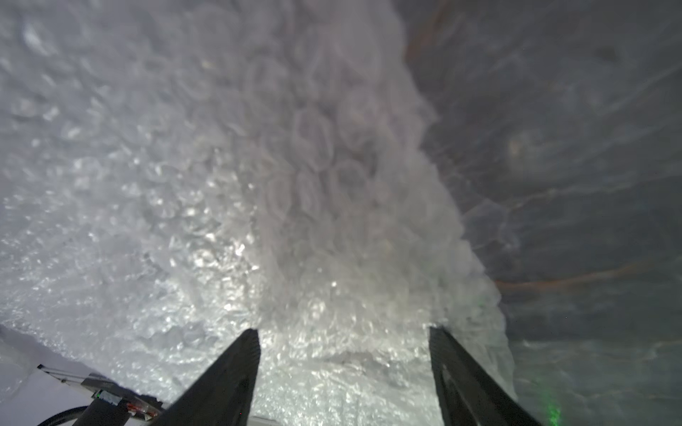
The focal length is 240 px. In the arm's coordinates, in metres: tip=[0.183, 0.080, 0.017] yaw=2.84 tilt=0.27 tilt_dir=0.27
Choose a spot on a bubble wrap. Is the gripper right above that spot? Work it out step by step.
Bubble wrap: at (223, 191)
Spot straight below the gripper: (345, 325)
Gap right in the picture ~ -0.042 m
Gap up in the picture ~ 0.056 m
Picture right, in the arm's axes = (cos(yaw), sin(yaw)) = (cos(2.84), sin(2.84)) = (-0.955, 0.297)
Picture up, in the arm's axes = (-sin(yaw), cos(yaw)) = (-0.297, -0.955)
Move = gap right * picture right + gap up * picture up = -0.042 * (-0.955, 0.297) + 0.056 * (-0.297, -0.955) = (0.023, -0.066) m
New position = tip + move = (0.183, 0.080) + (0.023, -0.066) = (0.206, 0.014) m
Length of the move = sqrt(0.023**2 + (-0.066)**2) = 0.070 m
Lined up (within 0.02 m)? 0.070 >= 0.02, so no
